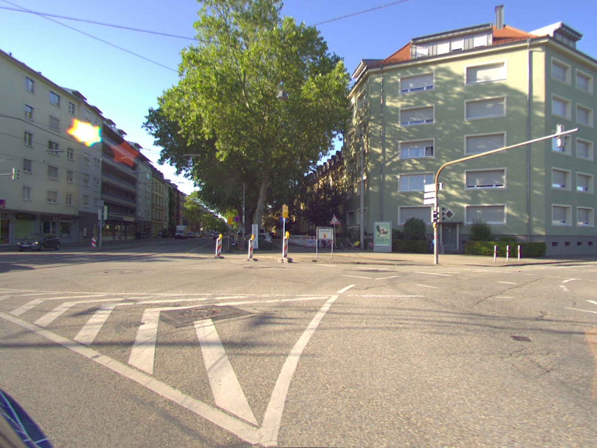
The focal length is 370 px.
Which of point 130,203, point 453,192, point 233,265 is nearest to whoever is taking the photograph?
point 233,265

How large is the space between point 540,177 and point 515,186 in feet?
5.95

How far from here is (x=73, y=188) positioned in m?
46.5

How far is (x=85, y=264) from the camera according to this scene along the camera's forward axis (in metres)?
11.3

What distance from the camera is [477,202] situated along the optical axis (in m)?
30.7

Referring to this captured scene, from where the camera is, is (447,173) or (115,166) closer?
(447,173)

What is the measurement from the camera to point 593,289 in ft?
26.9

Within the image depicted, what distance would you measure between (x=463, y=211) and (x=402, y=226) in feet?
17.0

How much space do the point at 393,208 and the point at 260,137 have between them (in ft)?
43.8

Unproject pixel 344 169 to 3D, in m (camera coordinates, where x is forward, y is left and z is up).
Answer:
(46.19, -5.80, 6.62)

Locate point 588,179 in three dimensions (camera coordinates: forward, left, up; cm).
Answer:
(3256, -2587, 387)

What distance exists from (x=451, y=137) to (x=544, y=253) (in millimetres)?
11538

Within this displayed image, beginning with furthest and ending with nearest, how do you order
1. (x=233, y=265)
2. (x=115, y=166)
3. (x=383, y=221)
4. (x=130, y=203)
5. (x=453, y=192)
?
(x=130, y=203) → (x=115, y=166) → (x=453, y=192) → (x=383, y=221) → (x=233, y=265)

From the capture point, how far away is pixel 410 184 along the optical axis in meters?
33.4

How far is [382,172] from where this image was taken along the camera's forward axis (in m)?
34.2

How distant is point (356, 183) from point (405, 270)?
28.9 m

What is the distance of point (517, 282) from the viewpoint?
898 centimetres

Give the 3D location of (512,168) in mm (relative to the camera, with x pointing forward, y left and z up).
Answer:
(29638, -17290, 4322)

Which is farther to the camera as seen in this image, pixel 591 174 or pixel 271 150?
pixel 591 174

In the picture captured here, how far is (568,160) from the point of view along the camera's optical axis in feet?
99.1

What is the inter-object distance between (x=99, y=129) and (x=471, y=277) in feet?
187

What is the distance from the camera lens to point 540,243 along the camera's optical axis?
27715mm

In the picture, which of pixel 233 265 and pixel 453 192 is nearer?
pixel 233 265
